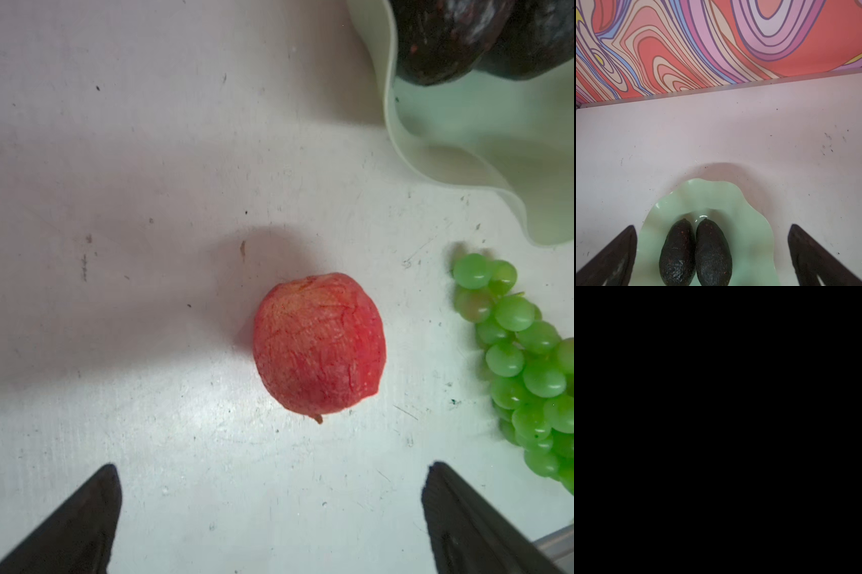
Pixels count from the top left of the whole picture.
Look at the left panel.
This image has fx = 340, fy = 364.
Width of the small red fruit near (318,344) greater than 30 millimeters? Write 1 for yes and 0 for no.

1

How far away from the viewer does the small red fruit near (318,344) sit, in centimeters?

That's 12.1 centimeters.

